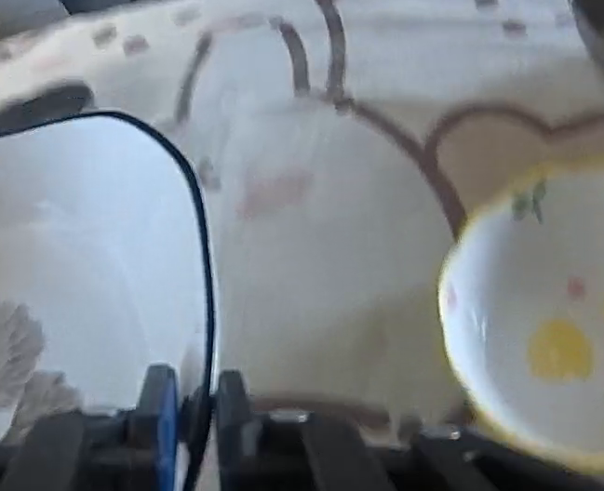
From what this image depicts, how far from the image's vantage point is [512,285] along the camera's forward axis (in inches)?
13.81

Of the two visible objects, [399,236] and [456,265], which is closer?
[456,265]

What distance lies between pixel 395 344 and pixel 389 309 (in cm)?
2.2

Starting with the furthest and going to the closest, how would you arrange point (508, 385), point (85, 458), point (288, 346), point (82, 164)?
1. point (288, 346)
2. point (508, 385)
3. point (82, 164)
4. point (85, 458)

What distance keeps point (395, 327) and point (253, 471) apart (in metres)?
0.276

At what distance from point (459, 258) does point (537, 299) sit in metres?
0.051

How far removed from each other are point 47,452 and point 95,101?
20.99 inches

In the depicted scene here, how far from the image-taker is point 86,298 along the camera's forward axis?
179 mm

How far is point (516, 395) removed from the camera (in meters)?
0.317

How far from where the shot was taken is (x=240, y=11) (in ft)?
1.945

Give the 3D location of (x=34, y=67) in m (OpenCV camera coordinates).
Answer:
(-0.263, -0.178, 0.638)

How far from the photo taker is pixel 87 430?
9.0 centimetres

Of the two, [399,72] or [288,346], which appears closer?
[288,346]

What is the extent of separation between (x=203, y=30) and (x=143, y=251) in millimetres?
463

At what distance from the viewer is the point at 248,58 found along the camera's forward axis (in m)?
0.546

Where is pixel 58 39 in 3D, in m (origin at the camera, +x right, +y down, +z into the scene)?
(-0.246, -0.213, 0.658)

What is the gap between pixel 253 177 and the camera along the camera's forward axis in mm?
459

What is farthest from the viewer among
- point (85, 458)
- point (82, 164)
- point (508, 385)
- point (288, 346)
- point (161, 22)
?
point (161, 22)

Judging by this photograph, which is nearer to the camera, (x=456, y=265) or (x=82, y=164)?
(x=82, y=164)

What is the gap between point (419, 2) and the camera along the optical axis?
0.533 metres

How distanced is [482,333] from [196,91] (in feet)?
1.025

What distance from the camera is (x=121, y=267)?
0.177 m

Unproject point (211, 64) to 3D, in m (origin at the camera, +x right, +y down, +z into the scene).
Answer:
(-0.072, -0.149, 0.553)
